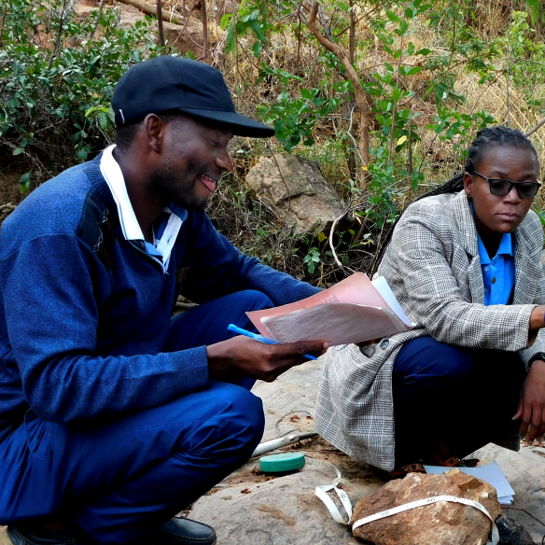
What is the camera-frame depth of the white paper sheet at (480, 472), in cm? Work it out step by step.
Edge pixels: (423, 465), (512, 502)
Physical size across the view ≈ 35.2 cm
Size in pixels = √((512 - 423)² + (502 - 465)²) = 96 px
Focal length ≈ 870 px
Depth = focal length × physical size / size in pixels = 870 × 35.2 / 96 = 319.0 cm
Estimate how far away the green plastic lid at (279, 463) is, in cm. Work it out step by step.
Edge pixels: (259, 465), (305, 460)
Physical size across the view ≈ 17.2 cm
Size in pixels = √((305 - 259)² + (465 - 460)²) = 46 px
Depth = focal length × physical size / size in pixels = 870 × 17.2 / 46 = 325.3 cm
